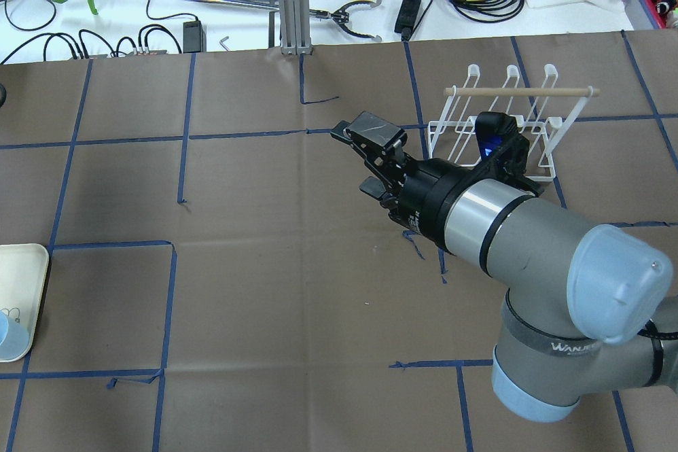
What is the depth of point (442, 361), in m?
0.777
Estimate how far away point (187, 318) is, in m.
0.832
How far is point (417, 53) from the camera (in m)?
1.050
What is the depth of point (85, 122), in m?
1.030
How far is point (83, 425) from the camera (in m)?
0.769
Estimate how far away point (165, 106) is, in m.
1.035
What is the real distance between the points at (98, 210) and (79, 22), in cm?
65.5
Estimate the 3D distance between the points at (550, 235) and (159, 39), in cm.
115.0
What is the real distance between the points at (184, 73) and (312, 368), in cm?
71.3
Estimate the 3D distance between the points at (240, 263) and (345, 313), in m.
0.210
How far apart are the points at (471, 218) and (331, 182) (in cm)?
55.2
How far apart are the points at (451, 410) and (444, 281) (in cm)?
21.4
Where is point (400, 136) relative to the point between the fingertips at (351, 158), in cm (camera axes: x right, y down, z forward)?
3.2, 0.1, -11.5
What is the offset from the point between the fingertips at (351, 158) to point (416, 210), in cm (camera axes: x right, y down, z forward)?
4.5, 7.0, -11.9
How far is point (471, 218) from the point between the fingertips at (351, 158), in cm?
19.9
